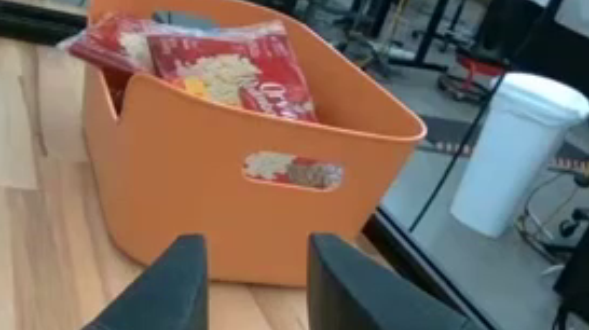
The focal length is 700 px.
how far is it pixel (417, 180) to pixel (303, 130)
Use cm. They're about 301.2 cm apart.
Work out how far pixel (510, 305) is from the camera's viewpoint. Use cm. 254.6 cm or so.
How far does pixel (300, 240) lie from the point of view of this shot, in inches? Around 16.3 in.
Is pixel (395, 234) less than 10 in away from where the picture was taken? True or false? false
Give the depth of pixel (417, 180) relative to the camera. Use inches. It's about 131.1 in away.
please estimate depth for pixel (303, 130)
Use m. The camera is 0.370 m from pixel (303, 130).
